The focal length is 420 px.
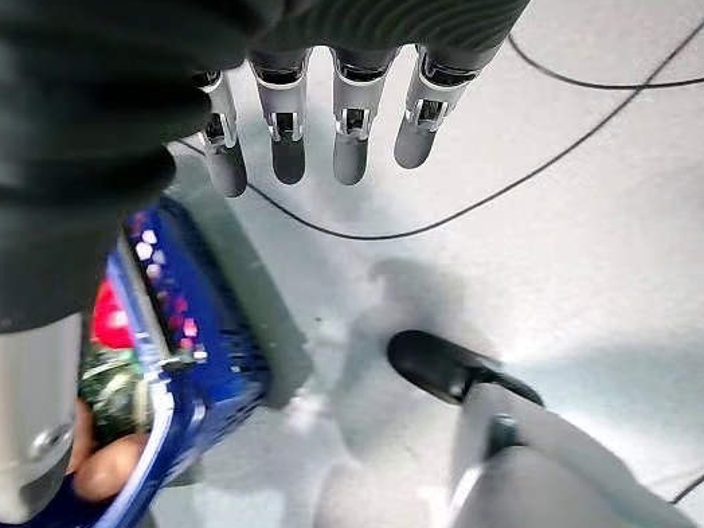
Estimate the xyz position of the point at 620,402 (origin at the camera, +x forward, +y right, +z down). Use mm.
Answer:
(564, 334, 174)

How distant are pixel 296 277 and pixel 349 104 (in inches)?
20.19

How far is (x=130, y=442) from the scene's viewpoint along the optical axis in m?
0.429

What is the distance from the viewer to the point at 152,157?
6.0cm

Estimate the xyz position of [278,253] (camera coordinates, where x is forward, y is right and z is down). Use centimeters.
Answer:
(66.7, -11.6, -1.6)

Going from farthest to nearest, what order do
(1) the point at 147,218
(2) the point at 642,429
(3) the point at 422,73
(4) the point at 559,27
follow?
(4) the point at 559,27, (2) the point at 642,429, (1) the point at 147,218, (3) the point at 422,73

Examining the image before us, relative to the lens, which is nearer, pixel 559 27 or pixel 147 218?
pixel 147 218

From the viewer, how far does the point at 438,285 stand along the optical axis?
0.621m

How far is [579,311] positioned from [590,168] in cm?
19.9

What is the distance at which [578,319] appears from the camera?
1.932 feet

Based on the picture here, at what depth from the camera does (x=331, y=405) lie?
61.5 cm

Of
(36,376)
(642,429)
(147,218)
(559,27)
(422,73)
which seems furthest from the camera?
(559,27)

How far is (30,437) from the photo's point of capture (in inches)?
2.57

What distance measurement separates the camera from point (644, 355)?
571 mm

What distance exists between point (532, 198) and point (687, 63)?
27.9 cm

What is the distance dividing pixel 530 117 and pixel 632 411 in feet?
1.367

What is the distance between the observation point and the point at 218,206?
2.301 feet

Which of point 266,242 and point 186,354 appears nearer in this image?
point 186,354

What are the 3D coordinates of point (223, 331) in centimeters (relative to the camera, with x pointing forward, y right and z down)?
(45.2, -14.0, 7.4)

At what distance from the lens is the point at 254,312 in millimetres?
652

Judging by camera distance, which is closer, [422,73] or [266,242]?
[422,73]

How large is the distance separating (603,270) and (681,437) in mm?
217

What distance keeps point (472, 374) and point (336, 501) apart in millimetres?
268
